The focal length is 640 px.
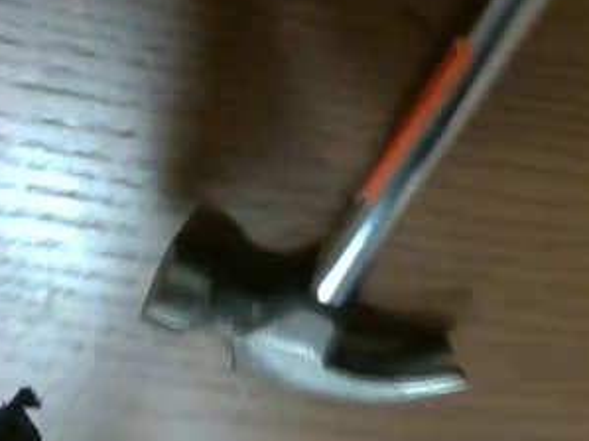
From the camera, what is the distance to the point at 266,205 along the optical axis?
0.425ft

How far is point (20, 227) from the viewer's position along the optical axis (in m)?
0.131

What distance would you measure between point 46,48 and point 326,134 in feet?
0.170

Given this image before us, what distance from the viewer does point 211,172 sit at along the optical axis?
0.413 ft

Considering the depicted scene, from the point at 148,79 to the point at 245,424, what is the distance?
8.7 centimetres

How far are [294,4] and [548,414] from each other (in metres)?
0.119

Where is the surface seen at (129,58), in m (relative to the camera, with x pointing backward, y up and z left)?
(-0.115, 0.029, 0.029)

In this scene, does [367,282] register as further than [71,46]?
Yes

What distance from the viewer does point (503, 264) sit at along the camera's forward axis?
0.452ft

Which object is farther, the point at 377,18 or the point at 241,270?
the point at 241,270

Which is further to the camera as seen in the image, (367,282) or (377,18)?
(367,282)

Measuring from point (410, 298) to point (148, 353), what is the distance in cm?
6.0

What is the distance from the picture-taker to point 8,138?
0.122 metres

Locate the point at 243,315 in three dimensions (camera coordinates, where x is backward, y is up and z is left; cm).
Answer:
(-12.9, -1.9, 1.0)

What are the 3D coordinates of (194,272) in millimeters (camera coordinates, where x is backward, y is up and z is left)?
(-129, -10, 20)

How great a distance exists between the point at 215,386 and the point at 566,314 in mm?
84

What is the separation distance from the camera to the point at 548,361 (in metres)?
0.151

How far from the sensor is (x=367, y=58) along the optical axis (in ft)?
0.380

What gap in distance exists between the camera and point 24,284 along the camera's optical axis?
5.41 inches

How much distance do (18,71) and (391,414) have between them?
0.112 meters

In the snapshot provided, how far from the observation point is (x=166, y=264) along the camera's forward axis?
0.132 meters
